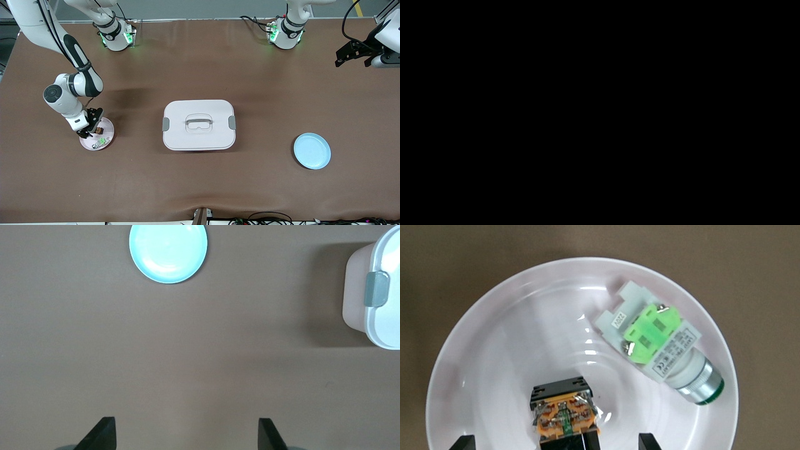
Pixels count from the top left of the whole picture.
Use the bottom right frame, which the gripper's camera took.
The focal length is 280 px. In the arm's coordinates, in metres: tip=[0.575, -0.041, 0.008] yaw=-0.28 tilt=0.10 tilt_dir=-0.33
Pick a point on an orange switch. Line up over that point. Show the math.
Orange switch: at (563, 432)
Spot straight below the gripper: (557, 438)
Error right in the picture ≈ 0.003 m
Error up in the picture ≈ 0.011 m
Picture right, in the arm's axes = (cos(yaw), sin(yaw)) = (cos(-0.28), sin(-0.28)) = (0.961, -0.276)
Picture up, in the arm's axes = (-sin(yaw), cos(yaw)) = (0.276, 0.961)
Move = error right × picture right + error up × picture up = 0.003 × (0.961, -0.276) + 0.011 × (0.276, 0.961) = (0.006, 0.010) m
Target = tip + move = (0.575, -0.041) + (0.006, 0.010) = (0.581, -0.031) m
Length of the move = √(0.006² + 0.010²) = 0.012 m
Lined up before the move (within 0.02 m)? 0.012 < 0.02, so yes
